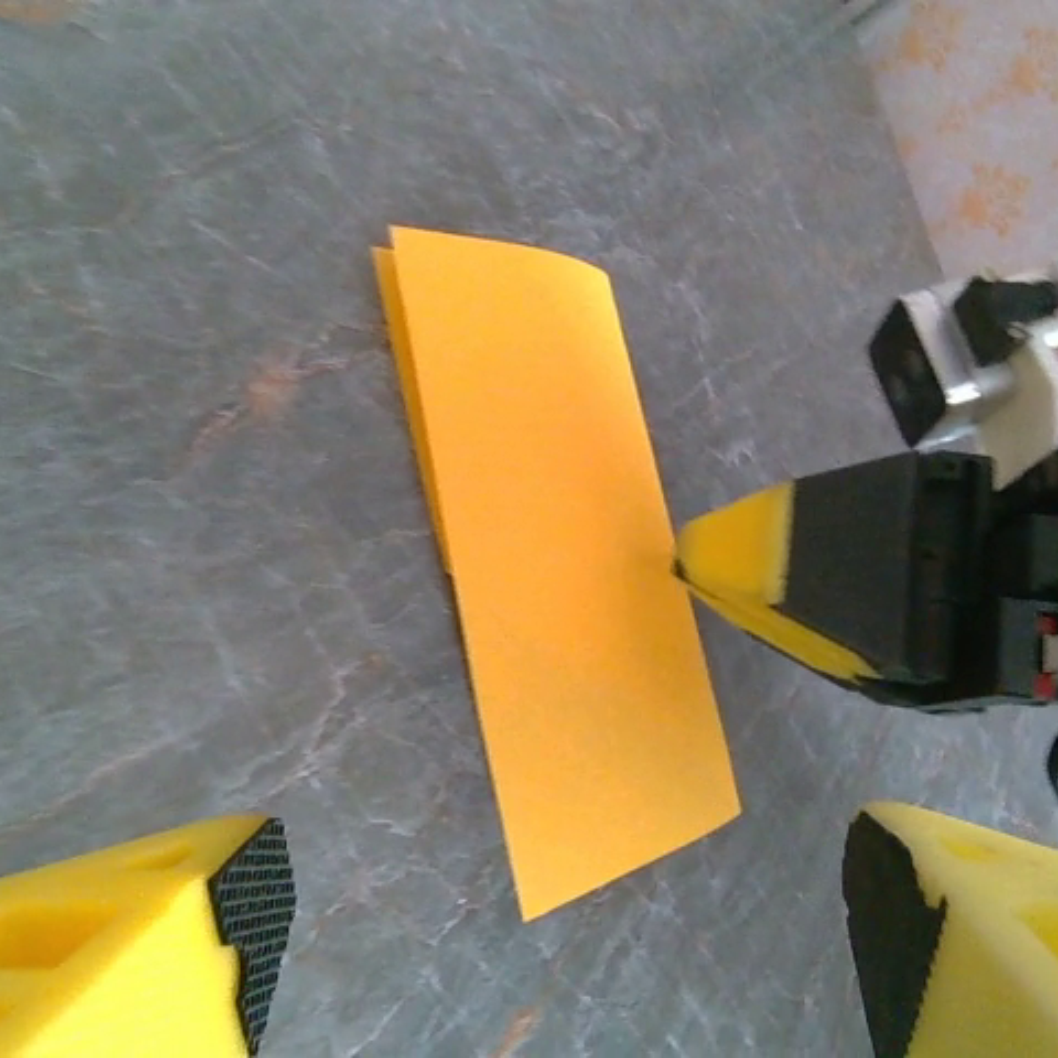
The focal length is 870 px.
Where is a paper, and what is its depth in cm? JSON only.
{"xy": [598, 717], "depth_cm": 25.7}
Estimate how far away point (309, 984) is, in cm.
17.9
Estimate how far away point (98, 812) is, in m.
0.161
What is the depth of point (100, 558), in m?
0.174
